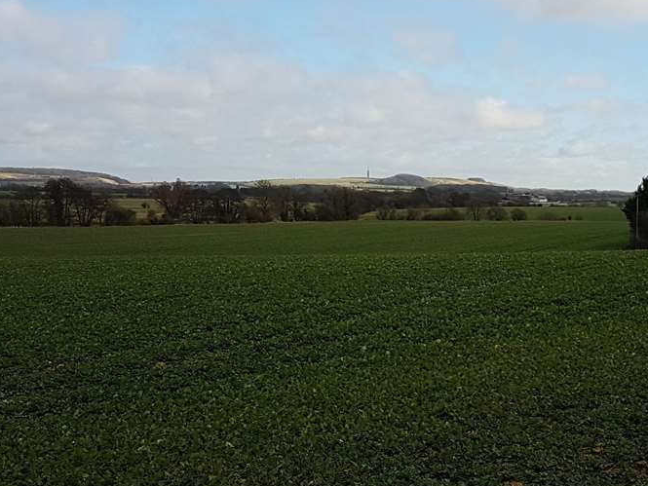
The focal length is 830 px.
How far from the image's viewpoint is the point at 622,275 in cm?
3281

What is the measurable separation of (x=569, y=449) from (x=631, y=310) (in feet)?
46.7

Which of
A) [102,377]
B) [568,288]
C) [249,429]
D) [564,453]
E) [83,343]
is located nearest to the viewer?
[564,453]

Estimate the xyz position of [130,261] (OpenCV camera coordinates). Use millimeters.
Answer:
(-10684, 1040, 49670)

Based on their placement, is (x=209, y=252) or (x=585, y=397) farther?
(x=209, y=252)

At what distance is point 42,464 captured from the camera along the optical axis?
44.6 feet

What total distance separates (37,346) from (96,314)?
4.82 meters

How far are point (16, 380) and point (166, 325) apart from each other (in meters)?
6.28

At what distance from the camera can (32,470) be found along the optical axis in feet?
43.5

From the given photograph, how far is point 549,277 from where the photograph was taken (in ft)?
110

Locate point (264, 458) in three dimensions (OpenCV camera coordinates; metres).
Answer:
(-0.84, 3.23, 12.91)

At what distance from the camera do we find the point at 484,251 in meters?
66.4

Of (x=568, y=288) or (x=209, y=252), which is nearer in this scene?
(x=568, y=288)

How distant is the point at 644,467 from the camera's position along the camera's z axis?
1119 cm

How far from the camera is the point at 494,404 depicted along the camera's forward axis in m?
15.1

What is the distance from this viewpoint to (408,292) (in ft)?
102

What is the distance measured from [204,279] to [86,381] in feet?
55.9

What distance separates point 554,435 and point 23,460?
27.2ft

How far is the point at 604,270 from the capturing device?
114 feet

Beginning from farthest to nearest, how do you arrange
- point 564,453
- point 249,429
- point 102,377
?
point 102,377 > point 249,429 > point 564,453

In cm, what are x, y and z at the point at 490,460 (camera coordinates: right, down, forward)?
(245, 319, 1206)

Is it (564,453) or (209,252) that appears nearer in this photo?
(564,453)

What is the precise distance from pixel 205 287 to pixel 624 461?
24.1 m
